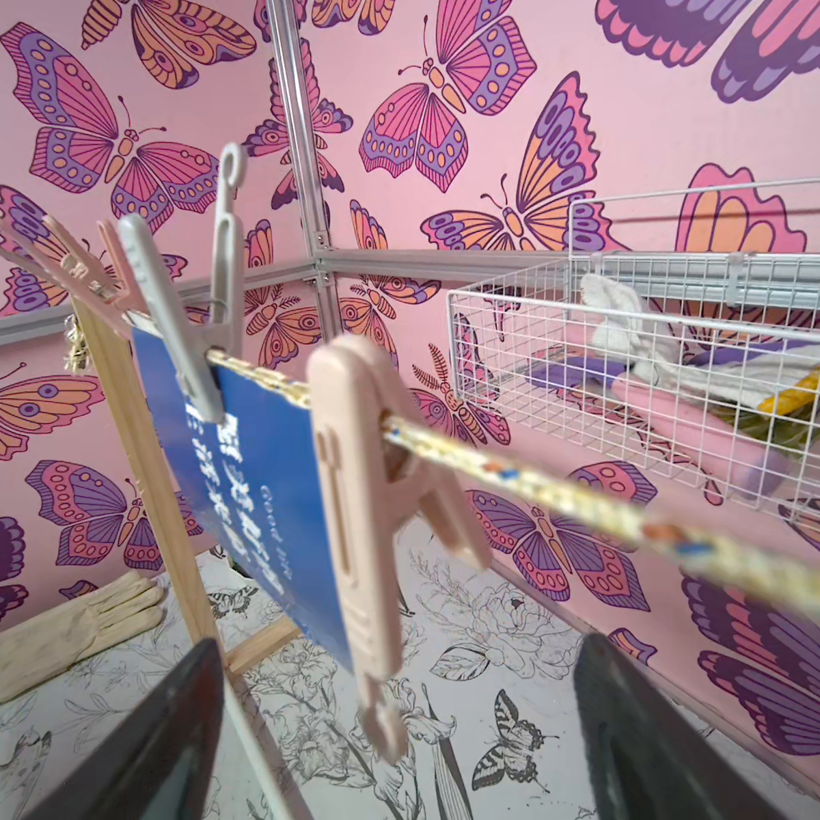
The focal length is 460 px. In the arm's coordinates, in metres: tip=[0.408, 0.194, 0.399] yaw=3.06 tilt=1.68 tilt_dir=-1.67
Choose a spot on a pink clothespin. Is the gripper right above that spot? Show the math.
Pink clothespin: pixel (380, 485)
Spot straight below the gripper: (401, 664)
Error right in the picture ≈ 0.000 m
Error up in the picture ≈ -0.006 m, after correcting for the viewing angle (in raw pixels, the point is above the landing spot)
Picture right, in the arm's axes = (cos(yaw), sin(yaw)) = (cos(3.06), sin(3.06)) = (-0.997, 0.082)
Picture up, in the arm's axes = (-sin(yaw), cos(yaw)) = (-0.082, -0.997)
Move = error right * picture right + error up * picture up = 0.000 * (-0.997, 0.082) + (-0.006) * (-0.082, -0.997) = (0.000, 0.006) m
New position = tip + move = (0.408, 0.194) + (0.000, 0.006) = (0.408, 0.200) m
Length of the move = sqrt(0.000^2 + 0.006^2) = 0.006 m
Lined up (within 0.02 m)? 0.006 < 0.02, so yes
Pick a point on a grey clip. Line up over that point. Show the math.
Grey clip: pixel (188, 339)
Spot straight below the gripper: (401, 664)
Error right in the picture ≈ -0.056 m
Error up in the picture ≈ 0.059 m
Picture right, in the arm's axes = (cos(yaw), sin(yaw)) = (cos(3.06), sin(3.06)) = (-0.997, 0.082)
Picture up, in the arm's axes = (-sin(yaw), cos(yaw)) = (-0.082, -0.997)
Move = error right * picture right + error up * picture up = -0.056 * (-0.997, 0.082) + 0.059 * (-0.082, -0.997) = (0.051, -0.063) m
New position = tip + move = (0.408, 0.194) + (0.051, -0.063) = (0.459, 0.131) m
Length of the move = sqrt(0.051^2 + (-0.063)^2) = 0.081 m
Lined up before the move (within 0.02 m)? 0.081 >= 0.02, so no
